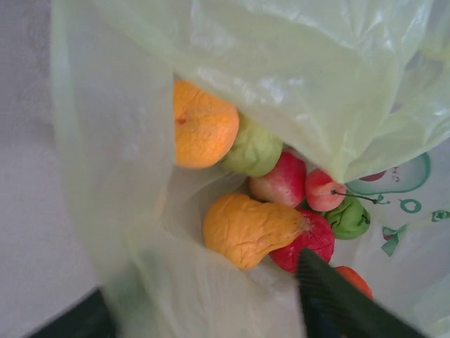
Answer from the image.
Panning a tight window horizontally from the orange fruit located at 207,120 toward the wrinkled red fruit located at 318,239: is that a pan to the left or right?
Right
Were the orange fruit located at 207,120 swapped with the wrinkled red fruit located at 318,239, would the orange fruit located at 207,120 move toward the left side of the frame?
No
